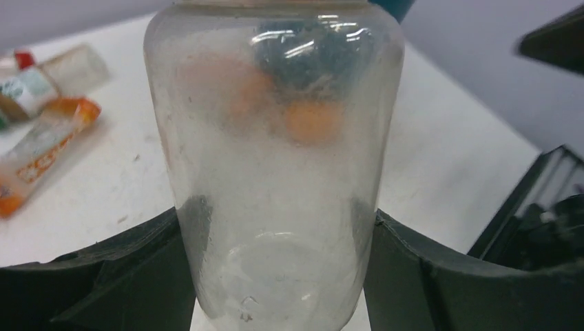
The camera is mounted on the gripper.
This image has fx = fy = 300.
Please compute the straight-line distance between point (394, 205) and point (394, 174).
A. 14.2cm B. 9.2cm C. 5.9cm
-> C
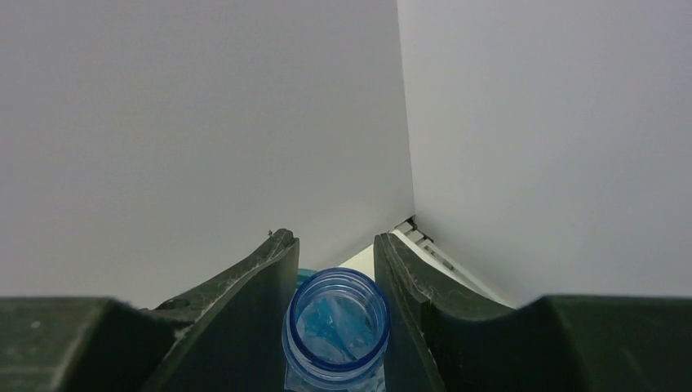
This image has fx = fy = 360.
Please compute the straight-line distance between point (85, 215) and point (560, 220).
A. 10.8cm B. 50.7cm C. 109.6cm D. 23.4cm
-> B
